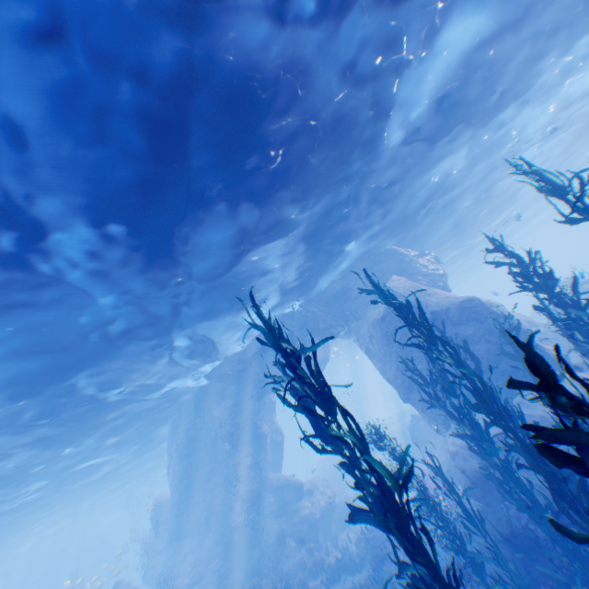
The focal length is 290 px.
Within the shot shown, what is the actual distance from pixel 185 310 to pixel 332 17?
1031cm

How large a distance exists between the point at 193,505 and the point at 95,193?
77.6ft

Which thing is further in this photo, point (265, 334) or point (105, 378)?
point (105, 378)

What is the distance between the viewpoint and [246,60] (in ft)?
19.5

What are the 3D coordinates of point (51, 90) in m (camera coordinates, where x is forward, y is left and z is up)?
(4.82, 3.97, 3.33)

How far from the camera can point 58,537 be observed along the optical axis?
4066 centimetres

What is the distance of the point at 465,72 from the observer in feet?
31.4

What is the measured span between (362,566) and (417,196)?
1844 cm

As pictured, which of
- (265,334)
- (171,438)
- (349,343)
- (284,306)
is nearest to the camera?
(265,334)

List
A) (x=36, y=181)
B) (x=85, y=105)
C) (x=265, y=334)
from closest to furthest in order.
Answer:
(x=265, y=334) → (x=85, y=105) → (x=36, y=181)

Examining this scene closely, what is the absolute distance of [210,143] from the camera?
22.8ft

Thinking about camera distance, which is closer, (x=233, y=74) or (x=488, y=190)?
(x=233, y=74)

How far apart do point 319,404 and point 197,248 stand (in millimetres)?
6918

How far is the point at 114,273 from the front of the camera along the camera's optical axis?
8.62m

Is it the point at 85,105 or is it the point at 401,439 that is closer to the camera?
the point at 85,105

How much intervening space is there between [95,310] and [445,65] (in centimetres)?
1324

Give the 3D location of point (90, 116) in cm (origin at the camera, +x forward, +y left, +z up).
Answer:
(536, 371, 324)

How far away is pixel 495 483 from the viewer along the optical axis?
8.04 m

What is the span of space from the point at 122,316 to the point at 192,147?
6587 mm

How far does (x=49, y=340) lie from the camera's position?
9.40m

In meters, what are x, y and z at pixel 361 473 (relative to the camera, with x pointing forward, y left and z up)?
(5.63, -1.28, -3.42)

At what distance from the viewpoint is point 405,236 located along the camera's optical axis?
18641 mm

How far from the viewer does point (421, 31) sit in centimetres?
754
